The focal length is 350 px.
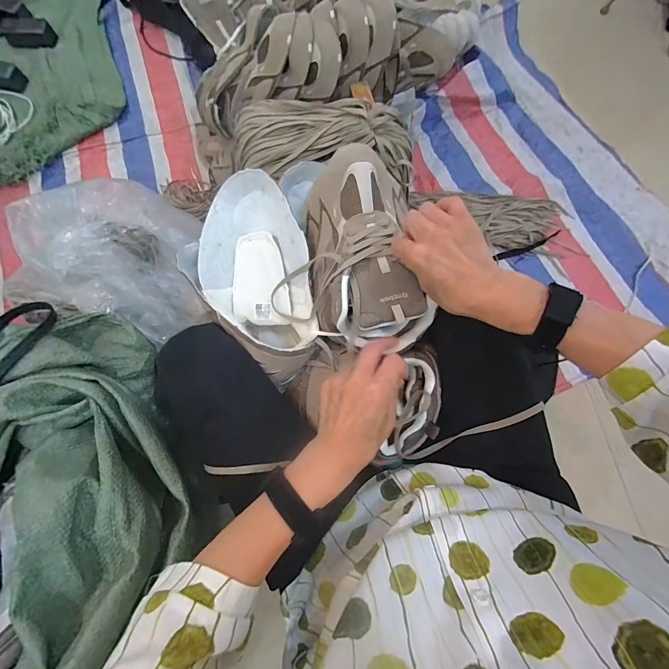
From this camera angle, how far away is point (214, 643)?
0.800 ft

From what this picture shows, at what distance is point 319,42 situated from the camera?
1.841ft

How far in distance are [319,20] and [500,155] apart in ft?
2.066

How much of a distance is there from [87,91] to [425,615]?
1.349 m

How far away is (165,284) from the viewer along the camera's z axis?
2.167 ft

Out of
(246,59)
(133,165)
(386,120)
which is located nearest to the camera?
(386,120)

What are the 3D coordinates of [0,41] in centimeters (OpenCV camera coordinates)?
(-93.2, -81.7, 97.4)

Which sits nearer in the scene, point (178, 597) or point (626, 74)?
point (178, 597)

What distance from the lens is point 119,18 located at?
1022 millimetres

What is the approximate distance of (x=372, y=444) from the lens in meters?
0.314

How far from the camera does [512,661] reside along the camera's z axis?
8.65 inches

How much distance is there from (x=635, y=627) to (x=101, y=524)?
429mm

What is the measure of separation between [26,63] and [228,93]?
2.585 ft

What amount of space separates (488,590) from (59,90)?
140.1 cm

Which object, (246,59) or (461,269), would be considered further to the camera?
(246,59)

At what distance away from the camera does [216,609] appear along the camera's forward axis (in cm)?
25.3

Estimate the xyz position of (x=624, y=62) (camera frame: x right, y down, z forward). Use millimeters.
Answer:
(931, -873, 1122)

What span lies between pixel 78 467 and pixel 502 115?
1.192 m

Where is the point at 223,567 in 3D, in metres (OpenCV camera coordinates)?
(-0.085, 0.179, 0.269)

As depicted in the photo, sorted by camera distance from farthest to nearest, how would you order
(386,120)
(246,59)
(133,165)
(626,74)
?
(626,74) → (133,165) → (246,59) → (386,120)

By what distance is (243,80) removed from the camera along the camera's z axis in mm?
634

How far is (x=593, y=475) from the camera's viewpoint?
0.735 metres

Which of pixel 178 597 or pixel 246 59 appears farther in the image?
pixel 246 59
